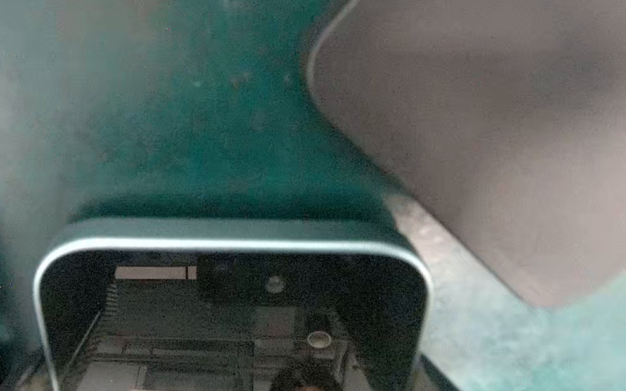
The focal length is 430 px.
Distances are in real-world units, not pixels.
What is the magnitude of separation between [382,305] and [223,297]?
0.098 feet

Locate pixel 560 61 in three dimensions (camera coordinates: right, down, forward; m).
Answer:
(0.037, -0.020, 0.073)

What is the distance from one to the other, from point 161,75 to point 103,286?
38 millimetres

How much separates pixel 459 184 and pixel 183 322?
5.6 cm

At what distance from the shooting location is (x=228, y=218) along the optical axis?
0.08 m

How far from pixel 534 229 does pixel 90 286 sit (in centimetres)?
8.1

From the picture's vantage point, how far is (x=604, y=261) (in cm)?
9.5

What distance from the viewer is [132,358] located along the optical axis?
0.276 feet

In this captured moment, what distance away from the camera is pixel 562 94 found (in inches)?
2.98

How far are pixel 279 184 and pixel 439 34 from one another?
0.117 feet

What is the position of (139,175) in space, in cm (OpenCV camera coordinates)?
(-3.3, -0.3, 7.5)

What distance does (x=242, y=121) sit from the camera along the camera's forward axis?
7.4 cm

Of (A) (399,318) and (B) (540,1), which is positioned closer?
(B) (540,1)

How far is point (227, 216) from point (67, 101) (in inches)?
1.41

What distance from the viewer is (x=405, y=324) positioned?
90 mm

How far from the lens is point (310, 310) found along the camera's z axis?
8.6 cm

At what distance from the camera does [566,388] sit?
4.85 inches

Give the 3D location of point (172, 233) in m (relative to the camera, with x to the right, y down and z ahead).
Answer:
(-0.025, 0.006, 0.074)

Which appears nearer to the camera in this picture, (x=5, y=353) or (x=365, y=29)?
(x=365, y=29)

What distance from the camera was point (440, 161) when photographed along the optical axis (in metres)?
0.08
